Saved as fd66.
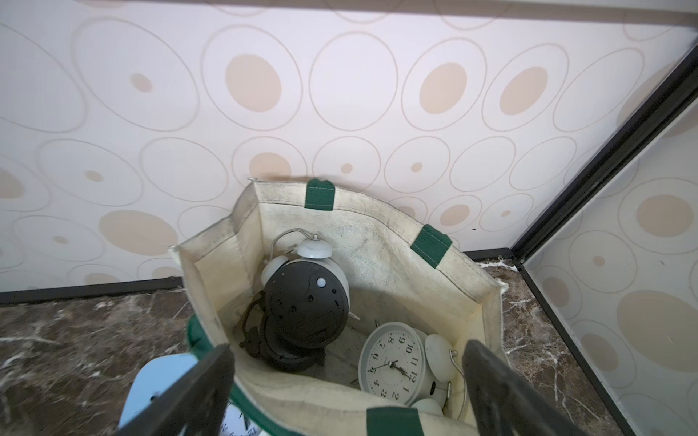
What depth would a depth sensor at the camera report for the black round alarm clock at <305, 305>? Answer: 0.334m
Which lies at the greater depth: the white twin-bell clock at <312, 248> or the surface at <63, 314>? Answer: The surface at <63, 314>
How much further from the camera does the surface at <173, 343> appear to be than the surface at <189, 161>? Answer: 0.061m
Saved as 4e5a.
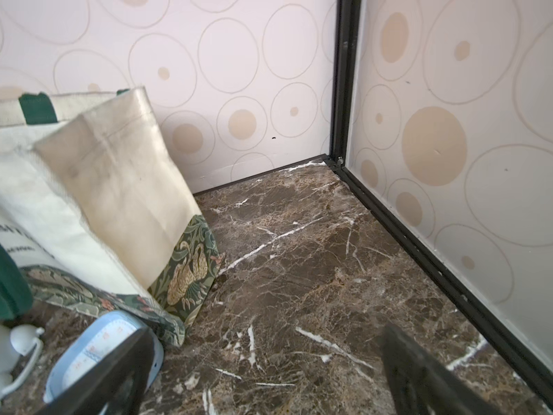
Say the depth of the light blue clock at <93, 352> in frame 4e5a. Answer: 0.241m
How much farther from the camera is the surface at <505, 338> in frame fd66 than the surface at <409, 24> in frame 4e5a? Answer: 0.120m
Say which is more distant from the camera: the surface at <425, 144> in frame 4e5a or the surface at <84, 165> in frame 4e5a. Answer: The surface at <425, 144> in frame 4e5a
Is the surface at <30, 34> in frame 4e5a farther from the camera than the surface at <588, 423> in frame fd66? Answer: No
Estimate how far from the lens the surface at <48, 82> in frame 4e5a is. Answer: 0.336m
